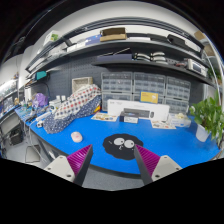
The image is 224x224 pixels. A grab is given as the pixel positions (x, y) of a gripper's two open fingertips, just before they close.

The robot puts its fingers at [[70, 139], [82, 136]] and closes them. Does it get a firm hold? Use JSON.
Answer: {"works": true}

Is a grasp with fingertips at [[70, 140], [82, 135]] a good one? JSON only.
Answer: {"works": true}

